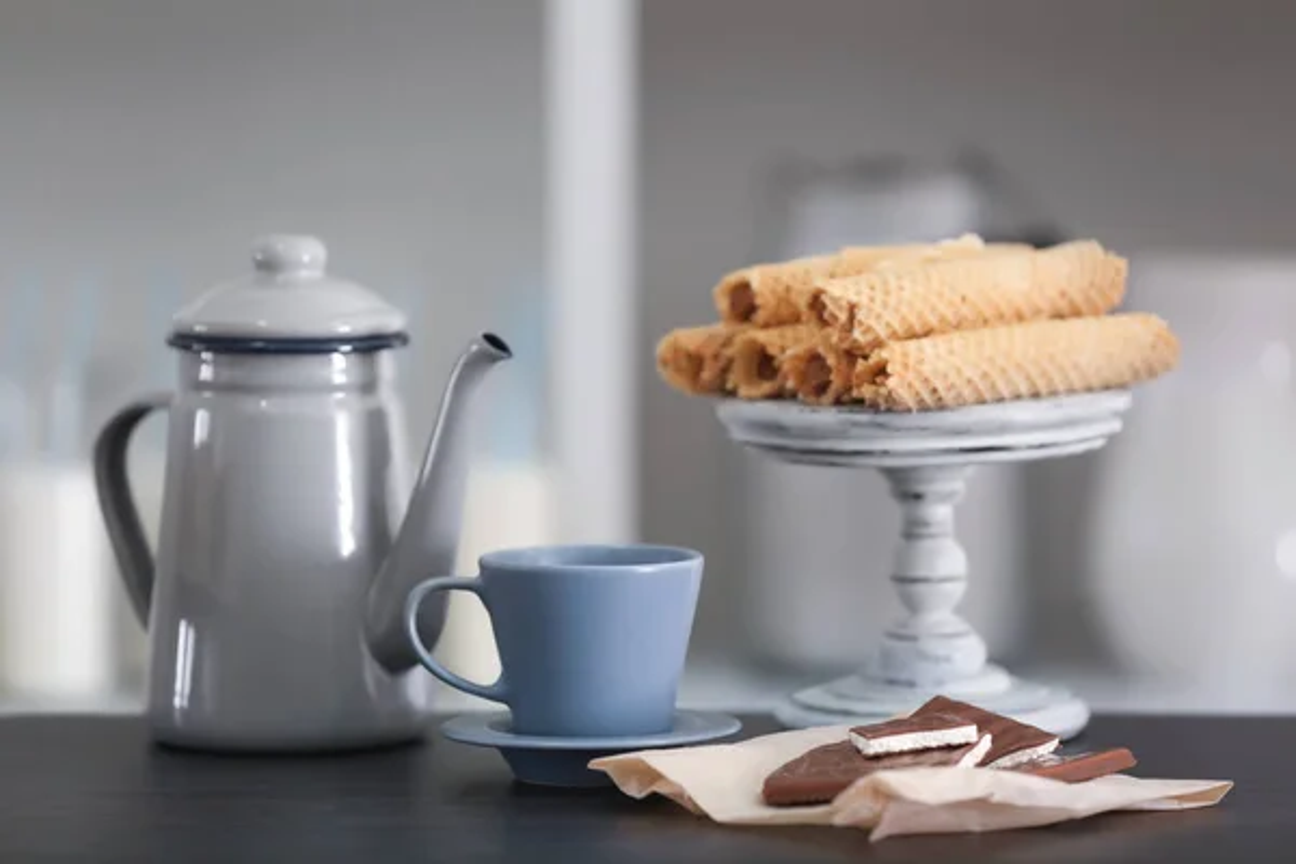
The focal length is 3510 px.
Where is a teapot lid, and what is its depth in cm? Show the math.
Pixel: (288, 307)
Edges: (176, 316), (398, 309)
Size in pixels = √((398 − 176)² + (316 − 309)²) = 222 px
True size ≈ 10.4 cm
Depth = focal length × true size / size in pixels = 3510 × 10.4 / 222 = 164.4 cm
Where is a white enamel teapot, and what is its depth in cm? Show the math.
Pixel: (290, 513)
Edges: (273, 750), (307, 240)
Size in pixels = √((307 − 273)² + (750 − 240)²) = 511 px
True size ≈ 23.7 cm
Depth = focal length × true size / size in pixels = 3510 × 23.7 / 511 = 162.8 cm
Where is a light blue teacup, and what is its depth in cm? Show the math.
Pixel: (582, 636)
Edges: (407, 631), (687, 636)
Size in pixels = √((687 − 407)² + (636 − 631)²) = 280 px
True size ≈ 12.1 cm
Depth = focal length × true size / size in pixels = 3510 × 12.1 / 280 = 151.7 cm
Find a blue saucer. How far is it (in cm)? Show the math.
Pixel: (577, 750)
Edges: (441, 733), (741, 726)
Size in pixels = √((741 − 441)² + (733 − 726)²) = 300 px
True size ≈ 13.0 cm
Depth = focal length × true size / size in pixels = 3510 × 13.0 / 300 = 152.1 cm
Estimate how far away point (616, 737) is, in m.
1.515
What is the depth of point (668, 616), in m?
1.521
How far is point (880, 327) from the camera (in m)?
1.594
